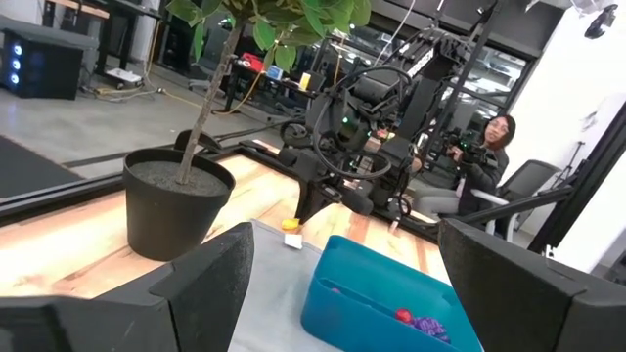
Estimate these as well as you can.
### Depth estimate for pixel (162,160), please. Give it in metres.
0.39 metres.

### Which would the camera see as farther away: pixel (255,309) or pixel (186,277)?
Pixel (255,309).

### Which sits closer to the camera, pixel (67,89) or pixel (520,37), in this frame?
Pixel (67,89).

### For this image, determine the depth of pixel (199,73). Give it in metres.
4.60 metres.

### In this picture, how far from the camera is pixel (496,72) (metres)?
3.86 metres.

